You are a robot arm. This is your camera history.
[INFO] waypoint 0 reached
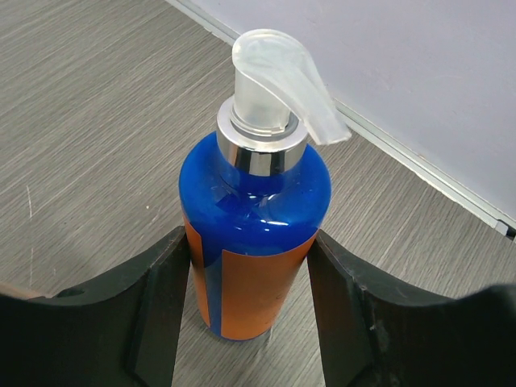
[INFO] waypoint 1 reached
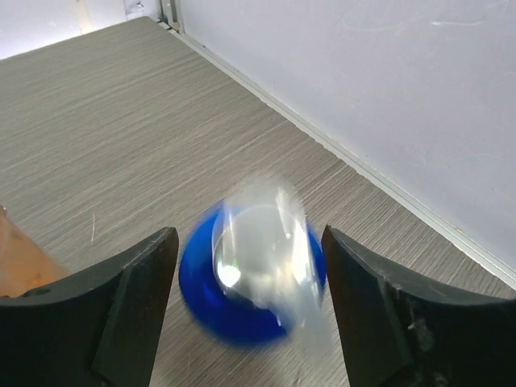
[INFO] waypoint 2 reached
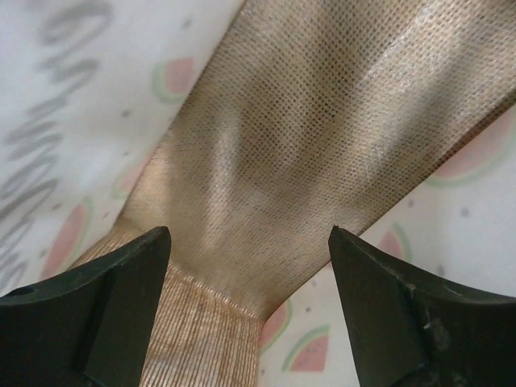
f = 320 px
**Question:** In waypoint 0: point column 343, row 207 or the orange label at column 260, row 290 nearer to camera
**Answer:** the orange label at column 260, row 290

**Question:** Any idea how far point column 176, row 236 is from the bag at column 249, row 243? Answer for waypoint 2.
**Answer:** 4.4 centimetres

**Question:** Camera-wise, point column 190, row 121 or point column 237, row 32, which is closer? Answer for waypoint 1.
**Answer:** point column 190, row 121

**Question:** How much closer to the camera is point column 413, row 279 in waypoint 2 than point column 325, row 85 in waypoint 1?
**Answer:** 29.3 centimetres

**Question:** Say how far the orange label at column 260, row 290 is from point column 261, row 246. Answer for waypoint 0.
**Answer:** 3.6 centimetres

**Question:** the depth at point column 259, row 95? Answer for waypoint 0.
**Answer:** 8.2 centimetres

